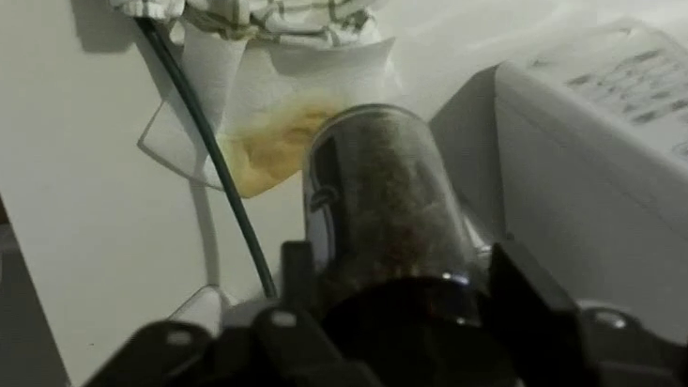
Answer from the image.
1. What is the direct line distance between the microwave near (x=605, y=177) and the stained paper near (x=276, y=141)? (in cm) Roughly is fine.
22 cm
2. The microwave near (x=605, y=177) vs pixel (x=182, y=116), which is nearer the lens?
The microwave near (x=605, y=177)
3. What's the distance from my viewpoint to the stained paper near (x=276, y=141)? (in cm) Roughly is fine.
50 cm
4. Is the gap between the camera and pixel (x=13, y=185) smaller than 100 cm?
Yes
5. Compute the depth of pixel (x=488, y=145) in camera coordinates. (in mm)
547 mm
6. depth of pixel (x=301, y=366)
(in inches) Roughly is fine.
4 in
